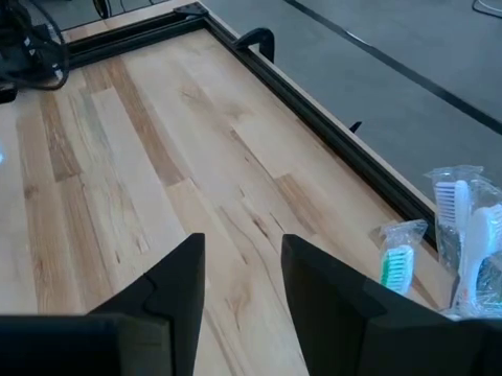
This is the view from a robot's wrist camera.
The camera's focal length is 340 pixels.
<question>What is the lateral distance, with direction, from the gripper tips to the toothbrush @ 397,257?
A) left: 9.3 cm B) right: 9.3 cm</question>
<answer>B)</answer>
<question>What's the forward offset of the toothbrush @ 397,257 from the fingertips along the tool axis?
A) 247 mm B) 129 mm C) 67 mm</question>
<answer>C)</answer>
